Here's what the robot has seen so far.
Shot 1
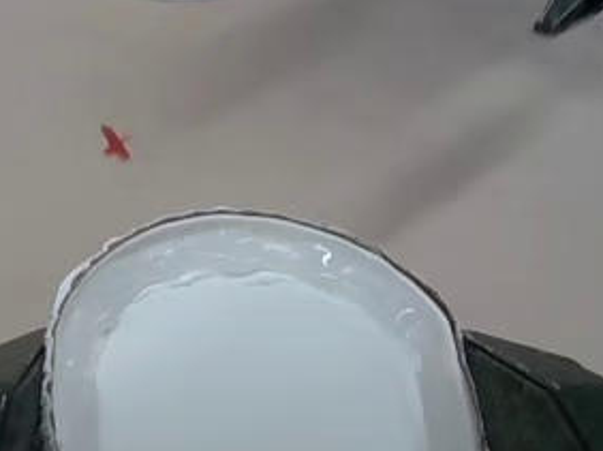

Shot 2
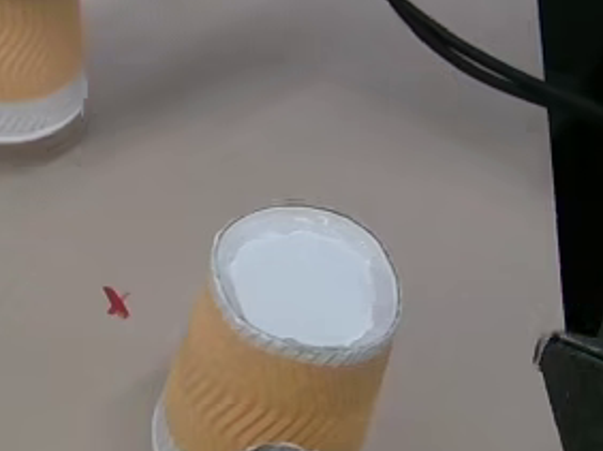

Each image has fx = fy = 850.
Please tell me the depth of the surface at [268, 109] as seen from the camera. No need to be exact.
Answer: 40 cm
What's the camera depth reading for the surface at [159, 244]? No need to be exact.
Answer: 32 cm
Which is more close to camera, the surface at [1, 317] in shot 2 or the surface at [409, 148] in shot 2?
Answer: the surface at [1, 317] in shot 2
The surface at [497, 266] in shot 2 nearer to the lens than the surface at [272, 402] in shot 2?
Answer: nope
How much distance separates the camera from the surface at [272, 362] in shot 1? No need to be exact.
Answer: 10 cm
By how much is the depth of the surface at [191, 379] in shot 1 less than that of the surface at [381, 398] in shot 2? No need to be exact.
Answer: 20 cm
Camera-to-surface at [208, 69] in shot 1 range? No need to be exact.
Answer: 29 cm
